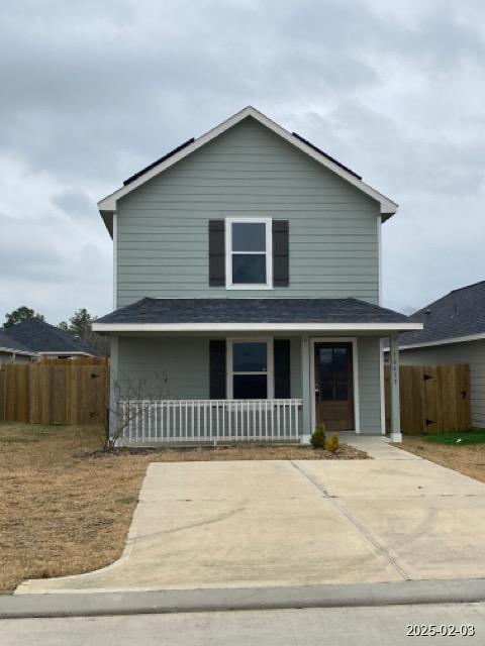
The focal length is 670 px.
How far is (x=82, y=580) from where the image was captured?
5355 mm

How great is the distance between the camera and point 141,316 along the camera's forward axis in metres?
13.7

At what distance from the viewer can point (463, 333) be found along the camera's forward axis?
1814 cm

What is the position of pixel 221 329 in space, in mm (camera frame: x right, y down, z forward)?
(-412, 131, 13367)

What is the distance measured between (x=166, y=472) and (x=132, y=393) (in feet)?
15.2

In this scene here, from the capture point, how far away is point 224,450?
13.3 m

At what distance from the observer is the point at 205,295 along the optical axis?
15547mm

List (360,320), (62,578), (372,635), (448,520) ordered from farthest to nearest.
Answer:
(360,320) → (448,520) → (62,578) → (372,635)

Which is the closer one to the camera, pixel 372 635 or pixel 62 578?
pixel 372 635

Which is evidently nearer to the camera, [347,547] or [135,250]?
[347,547]

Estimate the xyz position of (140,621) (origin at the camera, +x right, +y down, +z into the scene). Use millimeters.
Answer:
(-699, 2055, 4621)

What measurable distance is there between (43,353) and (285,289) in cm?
2624

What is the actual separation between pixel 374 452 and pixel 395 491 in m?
3.82

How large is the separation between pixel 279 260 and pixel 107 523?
9485 mm

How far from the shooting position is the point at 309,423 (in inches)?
552

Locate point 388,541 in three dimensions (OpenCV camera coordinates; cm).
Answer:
(140, 210, 645)

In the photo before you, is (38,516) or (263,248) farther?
(263,248)

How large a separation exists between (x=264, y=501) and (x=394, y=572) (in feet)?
9.87

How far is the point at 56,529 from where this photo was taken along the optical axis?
275 inches

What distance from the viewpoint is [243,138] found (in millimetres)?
15891

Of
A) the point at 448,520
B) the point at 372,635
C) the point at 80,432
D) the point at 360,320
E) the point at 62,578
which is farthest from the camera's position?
the point at 80,432

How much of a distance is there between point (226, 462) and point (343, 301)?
5.49 m

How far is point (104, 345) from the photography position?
70.4 metres
